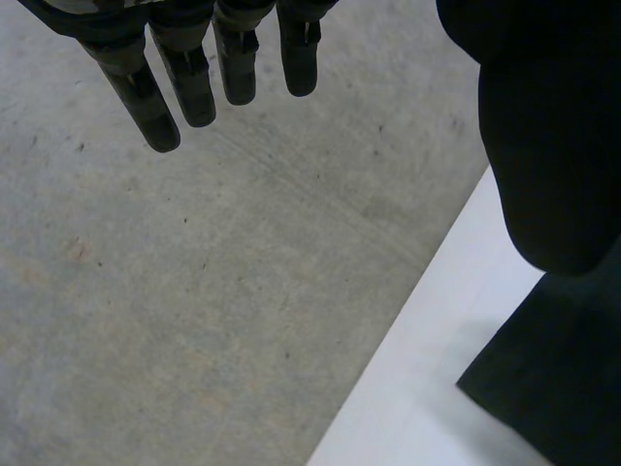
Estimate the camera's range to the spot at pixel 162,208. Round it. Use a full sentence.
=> Relative to the camera, the spot at pixel 162,208 sits at a depth of 20 inches.
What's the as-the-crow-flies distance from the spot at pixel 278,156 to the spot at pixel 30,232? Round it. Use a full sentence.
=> The distance separating the spot at pixel 278,156 and the spot at pixel 30,232 is roughly 13 inches.
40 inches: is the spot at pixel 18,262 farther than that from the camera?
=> No.
